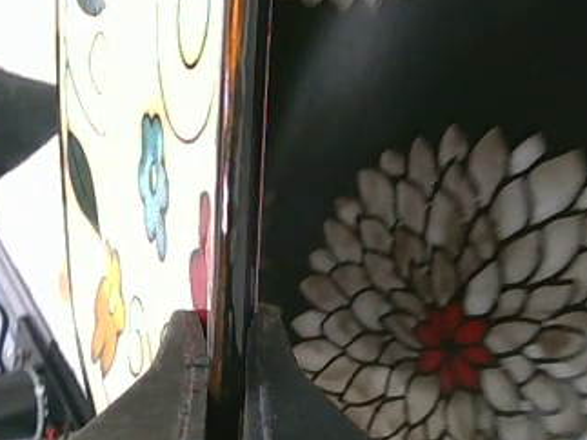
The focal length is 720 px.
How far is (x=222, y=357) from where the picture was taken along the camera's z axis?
10.5cm

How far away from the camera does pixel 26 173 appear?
683mm

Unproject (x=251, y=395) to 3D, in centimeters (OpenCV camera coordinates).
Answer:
(-0.6, 2.4, 9.8)

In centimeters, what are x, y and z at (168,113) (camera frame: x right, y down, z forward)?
(-2.8, -2.4, 15.9)

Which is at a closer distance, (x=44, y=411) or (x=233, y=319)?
(x=233, y=319)

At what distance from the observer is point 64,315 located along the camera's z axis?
0.595m

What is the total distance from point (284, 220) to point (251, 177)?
19.6 centimetres

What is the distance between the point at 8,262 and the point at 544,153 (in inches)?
25.49

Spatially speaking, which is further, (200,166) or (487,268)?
(487,268)

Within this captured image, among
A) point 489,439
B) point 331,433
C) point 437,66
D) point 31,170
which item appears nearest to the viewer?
point 331,433

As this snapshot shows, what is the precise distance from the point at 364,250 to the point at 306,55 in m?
0.083

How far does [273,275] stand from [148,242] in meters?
0.118

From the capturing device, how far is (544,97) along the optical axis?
209 mm

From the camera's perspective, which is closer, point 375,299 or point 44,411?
point 375,299

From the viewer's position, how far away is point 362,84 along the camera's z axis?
26.5cm

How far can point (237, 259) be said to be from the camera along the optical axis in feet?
0.327

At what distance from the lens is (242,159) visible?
9.6 cm

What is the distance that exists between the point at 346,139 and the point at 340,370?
0.085m

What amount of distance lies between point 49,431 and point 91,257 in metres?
0.418

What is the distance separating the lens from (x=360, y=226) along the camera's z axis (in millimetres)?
263

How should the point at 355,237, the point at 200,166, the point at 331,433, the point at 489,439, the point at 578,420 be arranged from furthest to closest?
the point at 355,237 → the point at 489,439 → the point at 578,420 → the point at 200,166 → the point at 331,433

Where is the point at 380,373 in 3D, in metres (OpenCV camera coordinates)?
(0.030, 0.053, 0.249)

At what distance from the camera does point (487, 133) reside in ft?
0.732
